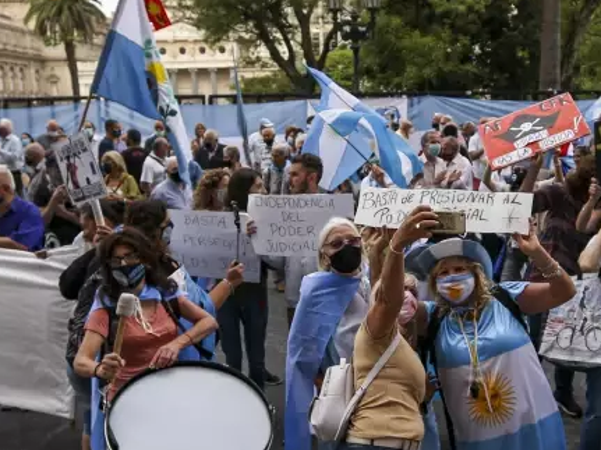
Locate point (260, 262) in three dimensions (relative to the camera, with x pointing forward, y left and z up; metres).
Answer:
(6.19, 0.28, -0.29)

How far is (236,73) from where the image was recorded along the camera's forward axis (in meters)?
10.4

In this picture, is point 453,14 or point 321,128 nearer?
point 321,128

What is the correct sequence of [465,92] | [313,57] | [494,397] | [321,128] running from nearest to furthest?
[494,397], [321,128], [465,92], [313,57]

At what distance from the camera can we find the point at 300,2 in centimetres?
2931

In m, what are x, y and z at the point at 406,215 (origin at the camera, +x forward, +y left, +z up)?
(2.98, -0.40, 0.03)

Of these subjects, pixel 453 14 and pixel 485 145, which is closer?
pixel 485 145

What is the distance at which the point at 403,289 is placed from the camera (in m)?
2.81

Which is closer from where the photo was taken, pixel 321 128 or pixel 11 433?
pixel 11 433

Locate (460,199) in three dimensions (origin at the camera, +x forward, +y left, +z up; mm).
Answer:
(3310, -675, 102)

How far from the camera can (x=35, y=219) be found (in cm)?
630

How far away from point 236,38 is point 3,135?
52.9ft

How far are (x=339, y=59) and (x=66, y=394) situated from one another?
38.1 meters

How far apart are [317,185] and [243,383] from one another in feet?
10.3

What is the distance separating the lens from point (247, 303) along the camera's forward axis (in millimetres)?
6244

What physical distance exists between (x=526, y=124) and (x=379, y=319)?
4.47 m

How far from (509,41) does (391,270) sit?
85.7 feet

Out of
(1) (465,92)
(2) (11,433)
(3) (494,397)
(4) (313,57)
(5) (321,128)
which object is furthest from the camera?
(4) (313,57)

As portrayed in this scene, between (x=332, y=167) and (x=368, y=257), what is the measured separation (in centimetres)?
472

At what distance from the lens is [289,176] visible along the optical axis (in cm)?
646

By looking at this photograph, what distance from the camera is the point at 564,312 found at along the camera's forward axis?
180 inches

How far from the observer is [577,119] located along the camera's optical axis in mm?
6646

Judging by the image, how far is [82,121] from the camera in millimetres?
6355
